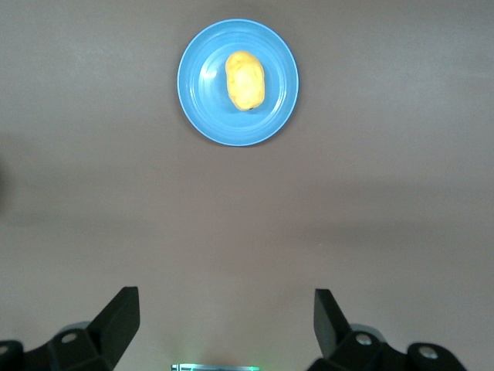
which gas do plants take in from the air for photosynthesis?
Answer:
carbon dioxide
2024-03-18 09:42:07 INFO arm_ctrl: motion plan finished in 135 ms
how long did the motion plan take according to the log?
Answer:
135 ms
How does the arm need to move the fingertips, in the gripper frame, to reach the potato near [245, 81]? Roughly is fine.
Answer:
Shift 8 millimeters right, 186 millimeters up and 321 millimeters forward.
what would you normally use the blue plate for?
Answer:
it's normally used for serving or eating food.
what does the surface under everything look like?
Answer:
it's a plain, smooth, greyish-beige surface with a slight sheen.
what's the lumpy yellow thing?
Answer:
it looks like a potato.
